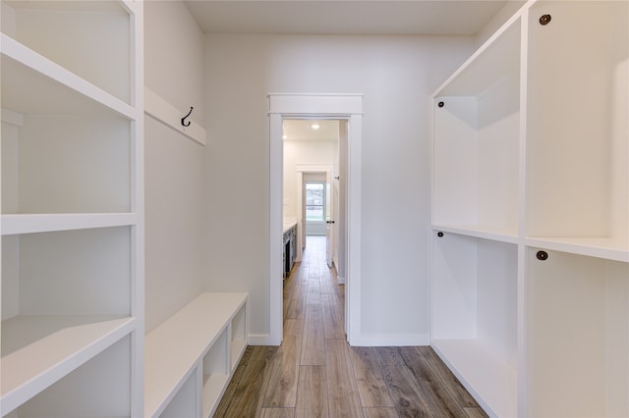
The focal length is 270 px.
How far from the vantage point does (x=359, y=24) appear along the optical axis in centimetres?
206

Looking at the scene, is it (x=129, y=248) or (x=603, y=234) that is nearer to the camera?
(x=129, y=248)

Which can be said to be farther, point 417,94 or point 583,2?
point 417,94

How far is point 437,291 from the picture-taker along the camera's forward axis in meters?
2.15

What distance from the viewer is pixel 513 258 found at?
1762mm

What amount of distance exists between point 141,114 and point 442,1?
2055mm

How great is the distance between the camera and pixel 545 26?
112 centimetres

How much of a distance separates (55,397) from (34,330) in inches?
8.7

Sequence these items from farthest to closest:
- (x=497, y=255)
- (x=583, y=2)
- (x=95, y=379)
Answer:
(x=497, y=255) > (x=583, y=2) > (x=95, y=379)

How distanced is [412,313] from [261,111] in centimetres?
205

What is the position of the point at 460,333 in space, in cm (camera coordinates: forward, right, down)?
(215, 115, 98)

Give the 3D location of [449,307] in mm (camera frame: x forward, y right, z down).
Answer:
(2146, 1064, 778)

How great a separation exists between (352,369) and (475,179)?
1.70m

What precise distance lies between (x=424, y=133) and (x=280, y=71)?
4.15 feet

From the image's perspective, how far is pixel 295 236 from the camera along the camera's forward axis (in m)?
5.66

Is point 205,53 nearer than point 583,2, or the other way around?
point 583,2

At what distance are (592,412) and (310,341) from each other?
1657 millimetres

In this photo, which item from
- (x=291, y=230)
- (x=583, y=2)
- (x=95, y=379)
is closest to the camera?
(x=95, y=379)

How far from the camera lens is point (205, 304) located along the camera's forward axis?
1.96 m

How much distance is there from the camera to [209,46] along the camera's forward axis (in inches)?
85.9

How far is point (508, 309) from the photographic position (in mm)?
1798

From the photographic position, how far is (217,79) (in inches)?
86.2

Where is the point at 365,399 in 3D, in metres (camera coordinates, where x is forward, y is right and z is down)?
(1.60, 0.30, 1.12)
